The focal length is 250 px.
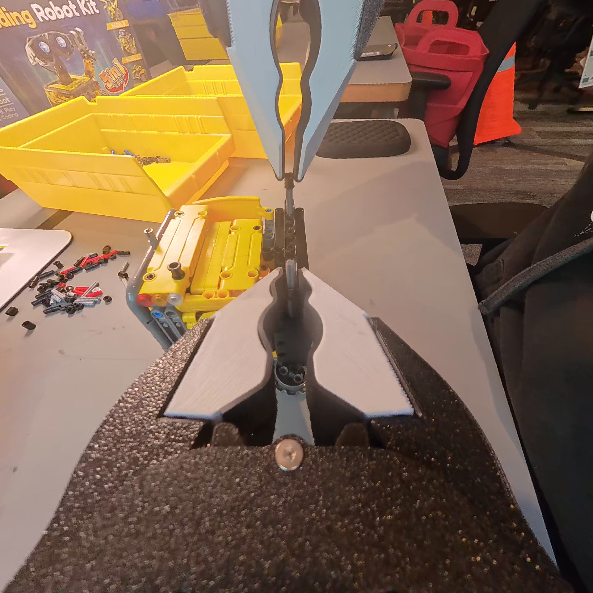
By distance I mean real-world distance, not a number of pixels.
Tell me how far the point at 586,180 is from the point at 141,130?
0.620 metres

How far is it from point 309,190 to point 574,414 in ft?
1.245

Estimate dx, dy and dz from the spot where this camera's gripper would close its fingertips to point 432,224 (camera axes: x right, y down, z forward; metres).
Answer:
(0.180, -0.082, 0.178)

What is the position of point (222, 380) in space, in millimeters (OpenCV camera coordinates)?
(-22, 24, 72)

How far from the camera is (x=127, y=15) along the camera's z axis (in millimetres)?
483

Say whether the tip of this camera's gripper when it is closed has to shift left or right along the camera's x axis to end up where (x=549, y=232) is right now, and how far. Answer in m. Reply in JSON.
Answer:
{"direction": "right", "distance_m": 0.194}

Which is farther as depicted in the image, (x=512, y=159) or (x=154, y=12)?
(x=512, y=159)

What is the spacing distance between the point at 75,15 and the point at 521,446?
2.752 feet

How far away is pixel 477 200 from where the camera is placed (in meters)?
1.519

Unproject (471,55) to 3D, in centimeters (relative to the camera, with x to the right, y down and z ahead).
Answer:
(50.4, -69.5, 71.7)

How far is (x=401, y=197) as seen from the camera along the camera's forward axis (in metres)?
0.373

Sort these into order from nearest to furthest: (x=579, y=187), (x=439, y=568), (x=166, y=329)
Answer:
1. (x=439, y=568)
2. (x=166, y=329)
3. (x=579, y=187)

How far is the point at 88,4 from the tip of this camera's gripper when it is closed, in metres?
0.678

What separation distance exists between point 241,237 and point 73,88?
1.916ft

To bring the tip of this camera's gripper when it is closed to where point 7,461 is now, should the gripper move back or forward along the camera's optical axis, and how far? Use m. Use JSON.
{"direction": "forward", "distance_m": 0.038}

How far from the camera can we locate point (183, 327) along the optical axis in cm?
15.5

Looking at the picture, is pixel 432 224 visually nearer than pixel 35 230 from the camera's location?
Yes

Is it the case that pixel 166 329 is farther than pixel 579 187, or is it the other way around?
pixel 579 187

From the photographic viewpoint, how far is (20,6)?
0.382 meters

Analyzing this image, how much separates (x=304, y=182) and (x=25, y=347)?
1.352 feet

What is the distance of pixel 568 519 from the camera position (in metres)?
0.144

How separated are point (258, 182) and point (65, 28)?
42.1 cm

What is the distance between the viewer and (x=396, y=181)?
40.0cm

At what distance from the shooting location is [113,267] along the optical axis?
31.9 cm

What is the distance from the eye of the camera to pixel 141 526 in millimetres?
42

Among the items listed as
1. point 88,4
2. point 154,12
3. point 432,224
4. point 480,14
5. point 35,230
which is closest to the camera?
point 432,224

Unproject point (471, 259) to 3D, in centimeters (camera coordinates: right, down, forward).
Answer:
(84.6, -17.8, 120.2)
